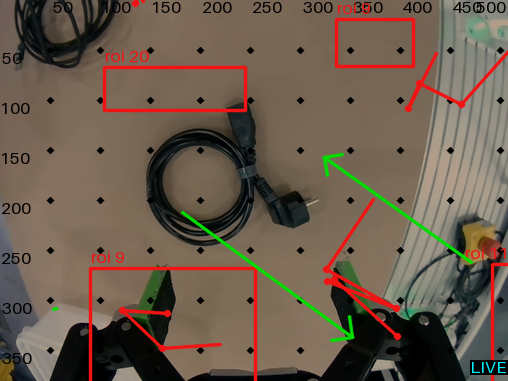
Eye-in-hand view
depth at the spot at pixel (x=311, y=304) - 38 centimeters
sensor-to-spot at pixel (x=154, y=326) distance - 10 centimeters
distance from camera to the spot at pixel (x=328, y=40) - 26 centimeters
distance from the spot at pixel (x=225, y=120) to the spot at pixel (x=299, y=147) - 8 centimeters
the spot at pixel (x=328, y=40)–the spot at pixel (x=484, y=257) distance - 53 centimeters
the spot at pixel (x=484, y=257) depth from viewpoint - 45 centimeters
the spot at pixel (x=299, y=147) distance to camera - 30 centimeters
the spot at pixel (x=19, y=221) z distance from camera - 34 centimeters
